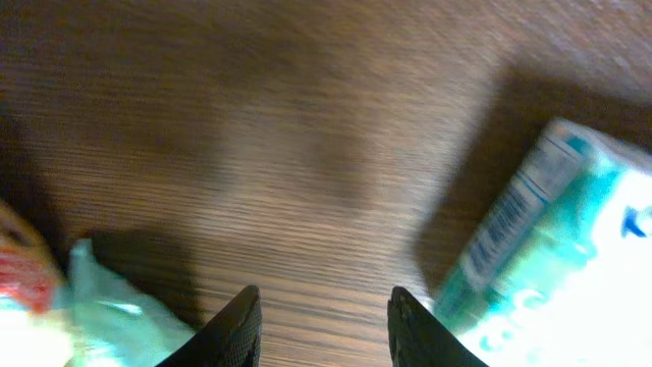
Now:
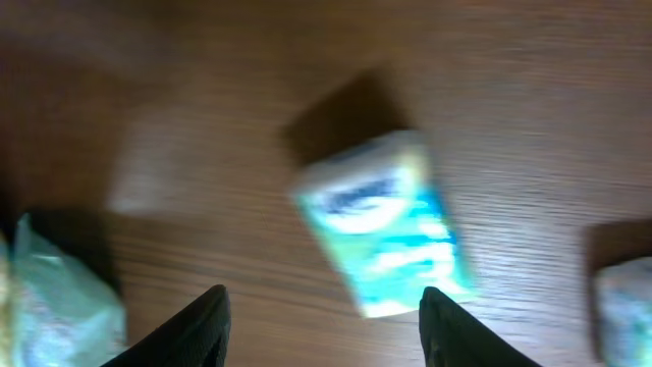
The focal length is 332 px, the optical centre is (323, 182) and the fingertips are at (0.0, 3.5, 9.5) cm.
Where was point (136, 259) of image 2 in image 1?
[228, 296]
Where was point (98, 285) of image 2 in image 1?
[186, 337]
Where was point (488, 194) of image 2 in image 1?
out of view
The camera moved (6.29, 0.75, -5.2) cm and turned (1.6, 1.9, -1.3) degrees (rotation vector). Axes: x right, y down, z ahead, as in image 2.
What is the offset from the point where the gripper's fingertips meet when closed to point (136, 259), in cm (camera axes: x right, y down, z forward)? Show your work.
In image 1: (228, 296)
Lens distortion: small
Corrected for the turn = (228, 296) rotated by (-1.6, -1.9, 1.3) degrees = (212, 305)
Shift in x = 212 − 136 = 76 px
Pixels from centre = 212 − 323 = -111 px
Depth = (focal length × move right − pixels from centre × move ahead) ÷ shift = (332 × 6.29 − (-111) × (-5.2)) ÷ 76 = (2088.28 − 577.2) ÷ 76 = 1511.08 ÷ 76 = 19.9 cm
Right of the camera = (x − centre x) × depth ÷ focal length = (136 − 323) × 19.9 ÷ 332 = -11.2 cm
Down from the camera = (y − centre y) × depth ÷ focal length = (259 − 182) × 19.9 ÷ 332 = 4.6 cm
Offset = (right, down, depth) − fingertips = (-11.2, 4.6, 19.9) − (0.0, 3.5, 9.5) = (-11.2, 1.1, 10.4) cm
Is that point where the fingertips would close? no
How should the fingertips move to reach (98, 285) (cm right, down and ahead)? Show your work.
In image 1: (186, 337)
Lens distortion: small
Corrected for the turn = (186, 337) rotated by (-1.6, -1.9, 1.3) degrees = (167, 347)
Shift in x = 167 − 98 = 69 px
Pixels from centre = 167 − 323 = -156 px
Depth = (focal length × move right − pixels from centre × move ahead) ÷ shift = (332 × 6.29 − (-156) × (-5.2)) ÷ 69 = (2088.28 − 811.2) ÷ 69 = 1277.08 ÷ 69 = 18.5 cm
Right of the camera ≈ -12.7 cm
Down from the camera ≈ 5.9 cm
Offset = (right, down, depth) − fingertips = (-12.7, 5.9, 18.5) − (0.0, 3.5, 9.5) = (-12.7, 2.4, 9.0) cm
Is that point where the fingertips would close? no
